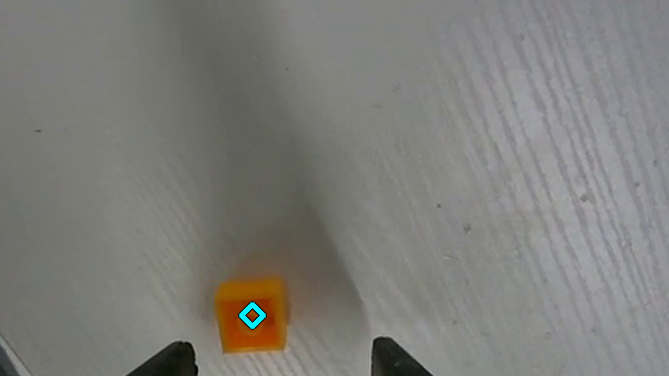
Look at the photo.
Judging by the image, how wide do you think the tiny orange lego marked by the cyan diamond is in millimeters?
18
